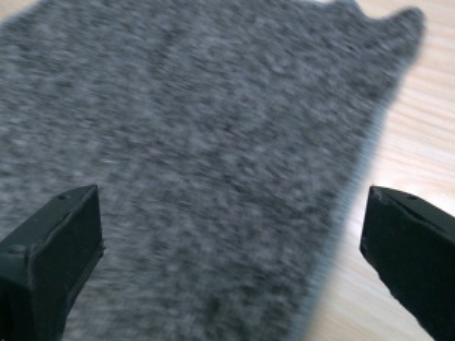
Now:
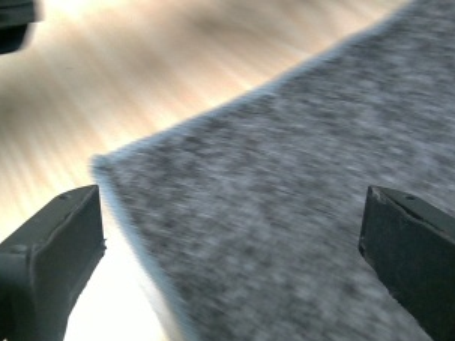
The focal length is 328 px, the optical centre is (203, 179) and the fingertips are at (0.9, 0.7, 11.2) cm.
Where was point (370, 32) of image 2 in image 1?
[25, 12]
